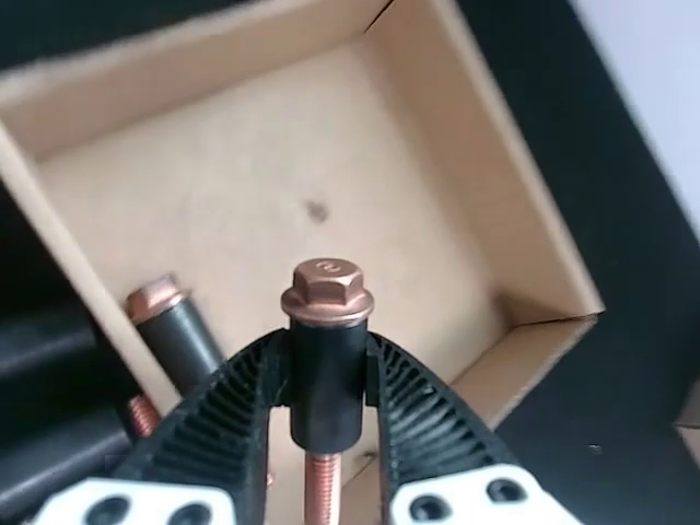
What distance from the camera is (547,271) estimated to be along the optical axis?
9.48 inches

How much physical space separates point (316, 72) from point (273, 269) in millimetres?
97

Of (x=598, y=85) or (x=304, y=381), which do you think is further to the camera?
(x=598, y=85)

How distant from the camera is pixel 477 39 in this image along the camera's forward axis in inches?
11.74

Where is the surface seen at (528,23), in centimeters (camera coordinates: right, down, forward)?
(12.2, -15.3, 32.8)

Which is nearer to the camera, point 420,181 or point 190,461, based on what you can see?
point 190,461

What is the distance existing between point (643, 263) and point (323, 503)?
0.966 feet

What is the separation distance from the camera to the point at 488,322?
0.255 meters

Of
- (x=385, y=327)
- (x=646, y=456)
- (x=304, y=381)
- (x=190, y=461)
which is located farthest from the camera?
(x=646, y=456)

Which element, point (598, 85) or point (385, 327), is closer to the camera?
point (385, 327)

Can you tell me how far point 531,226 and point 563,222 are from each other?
78mm

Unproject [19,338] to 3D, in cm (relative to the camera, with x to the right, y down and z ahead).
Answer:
(-10.7, 2.7, 16.3)

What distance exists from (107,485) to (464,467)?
0.183 ft

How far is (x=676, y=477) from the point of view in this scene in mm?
305

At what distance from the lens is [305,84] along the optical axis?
0.755 ft

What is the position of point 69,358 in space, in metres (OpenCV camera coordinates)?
(-0.093, 0.035, 0.168)

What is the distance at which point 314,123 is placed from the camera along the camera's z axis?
0.749ft

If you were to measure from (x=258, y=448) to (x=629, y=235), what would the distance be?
321mm

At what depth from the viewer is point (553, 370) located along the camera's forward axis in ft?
0.897

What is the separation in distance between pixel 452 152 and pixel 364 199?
5.4 cm

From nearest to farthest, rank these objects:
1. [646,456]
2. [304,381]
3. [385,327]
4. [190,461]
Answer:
[190,461], [304,381], [385,327], [646,456]

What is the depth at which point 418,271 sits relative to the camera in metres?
0.241

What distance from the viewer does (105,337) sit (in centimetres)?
17.4
